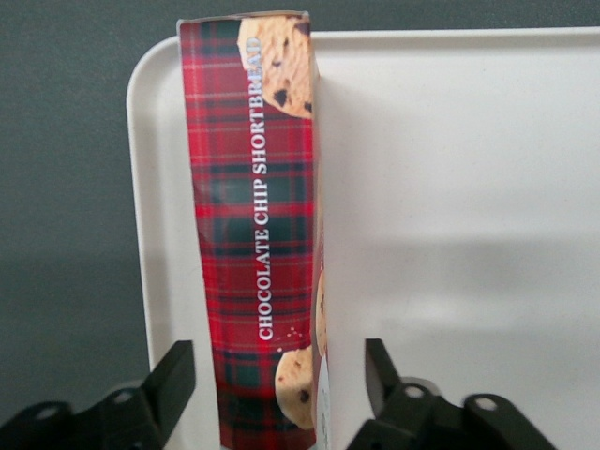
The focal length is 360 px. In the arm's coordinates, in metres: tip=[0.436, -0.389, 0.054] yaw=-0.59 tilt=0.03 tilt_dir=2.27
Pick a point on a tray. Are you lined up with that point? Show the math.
Tray: at (461, 135)
Going straight down, the gripper lands at: (275, 346)
Error right in the picture ~ 0.096 m
Error up in the picture ~ 0.096 m
Picture right, in the arm's axes = (cos(yaw), sin(yaw)) = (cos(-0.59), sin(-0.59)) = (0.831, -0.556)
Picture up, in the arm's axes = (-sin(yaw), cos(yaw)) = (0.556, 0.831)
Move = error right * picture right + error up * picture up = 0.096 * (0.831, -0.556) + 0.096 * (0.556, 0.831) = (0.133, 0.026) m
Target = tip + move = (0.436, -0.389) + (0.133, 0.026) = (0.569, -0.363) m
Distance to move = sqrt(0.133**2 + 0.026**2) = 0.136 m
Lined up (within 0.02 m)? 0.136 >= 0.02, so no
